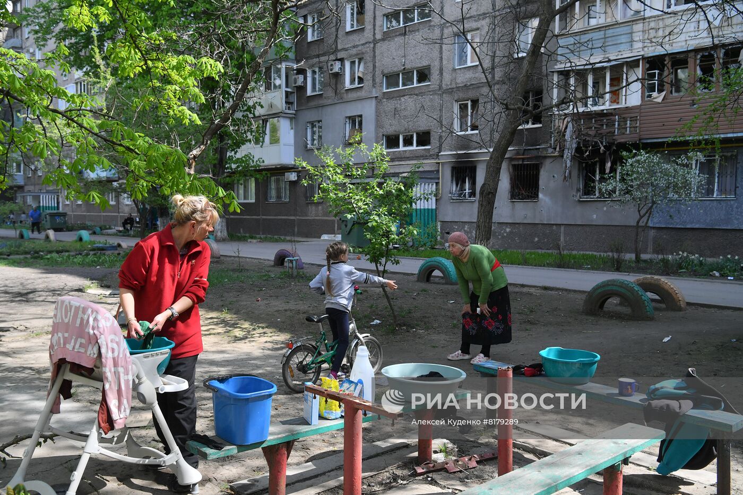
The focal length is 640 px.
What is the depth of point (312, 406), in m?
3.95
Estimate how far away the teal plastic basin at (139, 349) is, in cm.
388.5
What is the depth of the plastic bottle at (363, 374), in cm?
434.0
